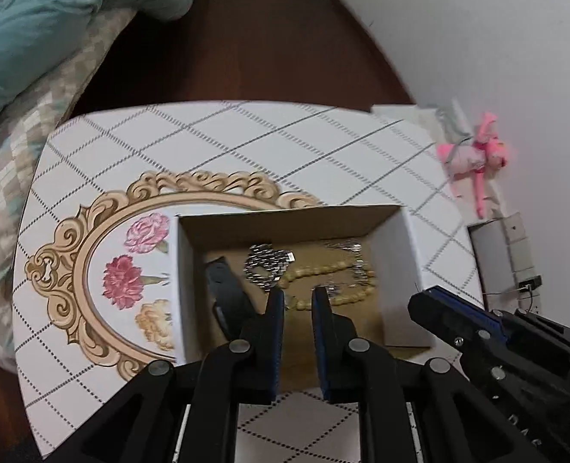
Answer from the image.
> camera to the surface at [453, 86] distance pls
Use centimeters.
71.4 cm or so.
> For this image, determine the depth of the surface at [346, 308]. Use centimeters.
Somewhere near 23.5 cm.
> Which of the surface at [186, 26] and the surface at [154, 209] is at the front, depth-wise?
the surface at [154, 209]
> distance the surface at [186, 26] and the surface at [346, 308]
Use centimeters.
~152.1 cm
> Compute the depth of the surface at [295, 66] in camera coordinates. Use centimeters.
The camera is 101.6 cm from the surface at [295, 66].
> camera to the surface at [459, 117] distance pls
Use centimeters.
Estimated at 66.0 cm.
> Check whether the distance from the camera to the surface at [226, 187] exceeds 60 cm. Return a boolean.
False
